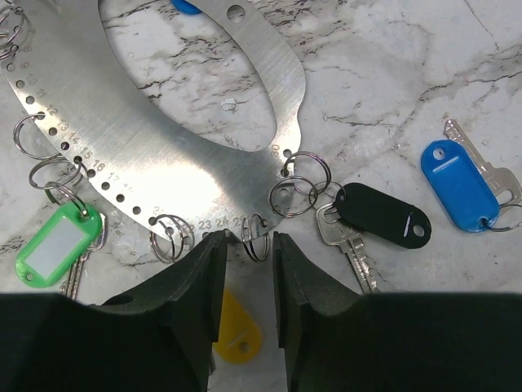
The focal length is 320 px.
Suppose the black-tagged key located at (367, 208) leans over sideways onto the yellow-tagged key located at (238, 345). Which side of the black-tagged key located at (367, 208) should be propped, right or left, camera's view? left
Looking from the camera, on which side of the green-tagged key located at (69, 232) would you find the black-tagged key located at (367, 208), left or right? right
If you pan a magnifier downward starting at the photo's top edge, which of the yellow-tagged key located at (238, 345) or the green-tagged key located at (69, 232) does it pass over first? the green-tagged key
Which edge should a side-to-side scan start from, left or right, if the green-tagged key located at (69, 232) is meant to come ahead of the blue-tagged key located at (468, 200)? left
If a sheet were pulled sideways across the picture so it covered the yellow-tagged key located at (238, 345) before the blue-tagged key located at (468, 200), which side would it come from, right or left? left
